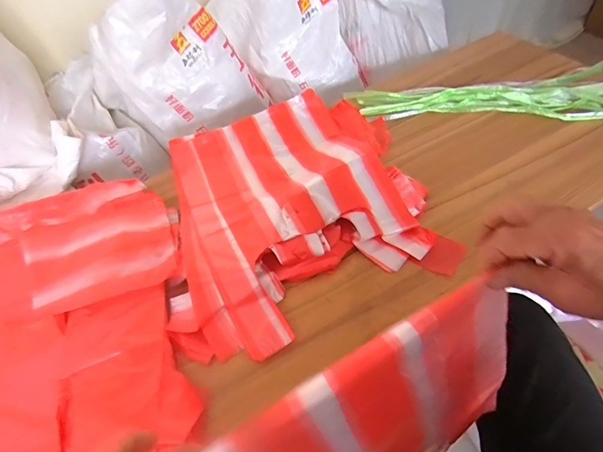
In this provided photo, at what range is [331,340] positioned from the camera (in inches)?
18.36

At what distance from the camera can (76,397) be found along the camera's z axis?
0.40 m

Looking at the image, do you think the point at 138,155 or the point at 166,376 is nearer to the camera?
the point at 166,376

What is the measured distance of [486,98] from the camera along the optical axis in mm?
712

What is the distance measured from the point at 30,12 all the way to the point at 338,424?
1038 millimetres

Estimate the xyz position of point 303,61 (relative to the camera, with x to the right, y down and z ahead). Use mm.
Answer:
(5, -423, 914)

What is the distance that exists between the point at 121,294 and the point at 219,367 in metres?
0.17

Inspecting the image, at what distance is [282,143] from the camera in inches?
26.31

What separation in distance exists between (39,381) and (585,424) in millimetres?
653

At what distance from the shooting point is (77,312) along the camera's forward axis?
0.48 m

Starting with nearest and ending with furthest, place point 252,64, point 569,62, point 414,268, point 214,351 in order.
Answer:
point 214,351 → point 414,268 → point 569,62 → point 252,64

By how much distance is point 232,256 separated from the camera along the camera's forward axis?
1.605 feet

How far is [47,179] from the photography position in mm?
721

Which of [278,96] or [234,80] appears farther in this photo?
[278,96]

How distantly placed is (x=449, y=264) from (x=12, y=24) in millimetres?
1031

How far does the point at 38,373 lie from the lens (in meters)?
0.42

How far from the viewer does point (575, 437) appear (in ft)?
1.44

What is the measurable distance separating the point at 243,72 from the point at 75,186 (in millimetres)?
448

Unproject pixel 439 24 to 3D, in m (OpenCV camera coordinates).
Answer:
(0.348, -0.509, 0.902)

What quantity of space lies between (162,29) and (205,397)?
0.66 m

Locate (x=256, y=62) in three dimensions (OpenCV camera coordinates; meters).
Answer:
(-0.115, -0.418, 0.910)

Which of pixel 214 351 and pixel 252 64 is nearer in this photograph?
pixel 214 351

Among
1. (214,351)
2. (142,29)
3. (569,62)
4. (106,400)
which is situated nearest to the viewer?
(106,400)
